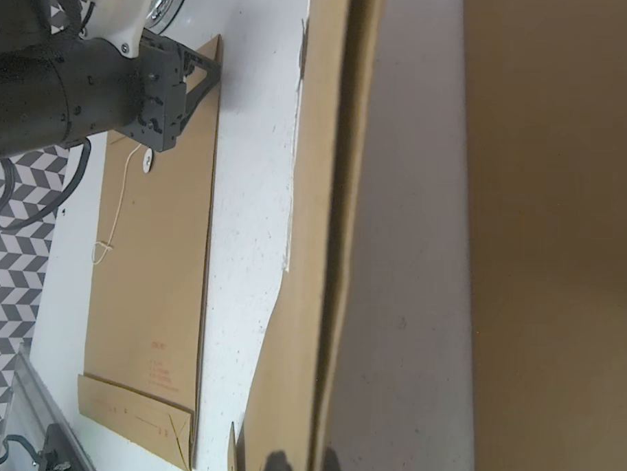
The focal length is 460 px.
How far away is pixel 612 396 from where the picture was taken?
0.184 meters

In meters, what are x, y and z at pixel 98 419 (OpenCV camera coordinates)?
(-0.214, 0.169, 0.445)

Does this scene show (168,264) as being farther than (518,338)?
Yes

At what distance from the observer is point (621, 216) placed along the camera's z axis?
187mm

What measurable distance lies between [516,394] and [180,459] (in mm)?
258

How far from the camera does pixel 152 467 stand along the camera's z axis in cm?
37.8

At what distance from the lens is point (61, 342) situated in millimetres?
548

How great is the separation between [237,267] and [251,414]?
0.305 ft

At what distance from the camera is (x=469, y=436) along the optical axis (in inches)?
8.50

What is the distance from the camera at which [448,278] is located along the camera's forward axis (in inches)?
9.06

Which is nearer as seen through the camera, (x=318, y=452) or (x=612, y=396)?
(x=318, y=452)

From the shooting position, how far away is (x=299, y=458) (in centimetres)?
7.9

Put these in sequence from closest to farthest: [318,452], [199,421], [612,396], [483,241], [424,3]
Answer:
[318,452], [612,396], [483,241], [424,3], [199,421]

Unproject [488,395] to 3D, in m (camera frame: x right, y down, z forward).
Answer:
(0.073, 0.063, 0.211)

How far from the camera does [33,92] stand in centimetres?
24.2

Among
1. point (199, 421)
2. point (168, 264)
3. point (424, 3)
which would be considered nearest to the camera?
point (424, 3)

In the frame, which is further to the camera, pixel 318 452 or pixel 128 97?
pixel 128 97

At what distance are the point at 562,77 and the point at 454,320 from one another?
11.0cm

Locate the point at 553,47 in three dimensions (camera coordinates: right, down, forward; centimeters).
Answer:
(10.3, -7.7, 20.8)

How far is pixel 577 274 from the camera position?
194 millimetres

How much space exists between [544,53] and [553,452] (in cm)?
15.4

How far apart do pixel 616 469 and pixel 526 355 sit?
1.72 inches

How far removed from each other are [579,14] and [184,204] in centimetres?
30.2
